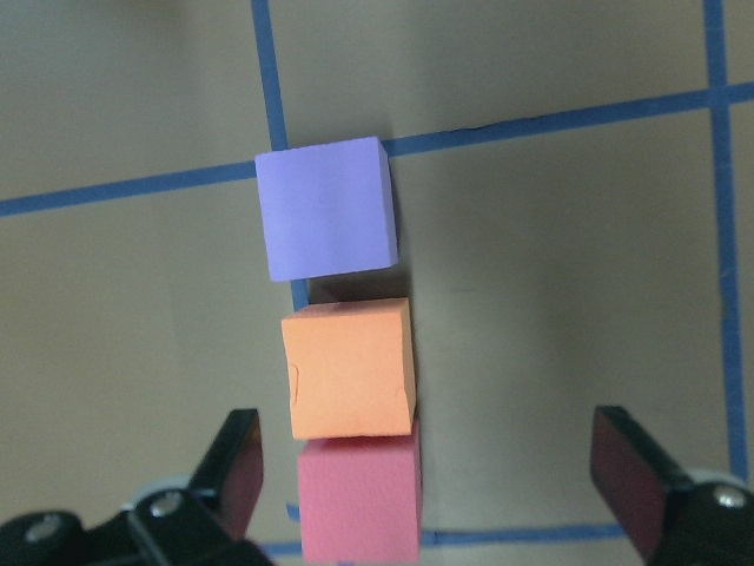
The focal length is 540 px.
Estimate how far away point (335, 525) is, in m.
0.28
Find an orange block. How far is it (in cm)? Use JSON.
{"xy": [349, 354], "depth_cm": 27.3}
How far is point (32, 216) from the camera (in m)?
0.34
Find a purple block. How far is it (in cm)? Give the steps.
Location: (325, 195)
Opposite edges: (319, 145), (335, 272)
Span in the image = √((335 - 319)² + (272 - 145)²) = 128 px
True span ≈ 6.3 cm
Distance from the camera = focal length × true span / span in the image = 540 × 6.3 / 128 = 26.6 cm
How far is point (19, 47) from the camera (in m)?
0.33
